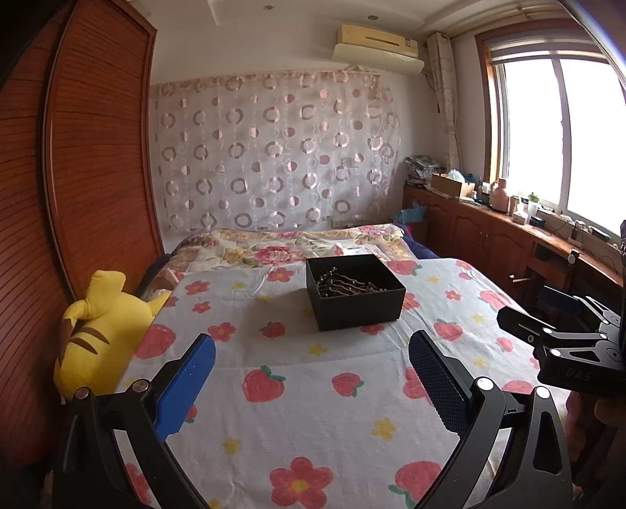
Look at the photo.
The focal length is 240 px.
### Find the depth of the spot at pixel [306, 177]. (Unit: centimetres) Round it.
From the viewpoint of this photo, the spot at pixel [306, 177] is 207 centimetres away.

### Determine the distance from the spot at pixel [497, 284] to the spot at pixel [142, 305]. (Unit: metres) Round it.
Going straight from the spot at pixel [497, 284] to the spot at pixel [142, 305] covers 1.80 metres.

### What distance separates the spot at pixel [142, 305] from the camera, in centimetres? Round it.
The distance between the lens and the spot at pixel [142, 305] is 57 centimetres.

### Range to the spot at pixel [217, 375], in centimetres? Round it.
The spot at pixel [217, 375] has a depth from the camera of 26 centimetres.

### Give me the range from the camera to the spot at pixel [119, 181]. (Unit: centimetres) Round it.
The z-distance from the camera to the spot at pixel [119, 181] is 75 centimetres.

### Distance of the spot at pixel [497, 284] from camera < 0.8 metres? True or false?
False.

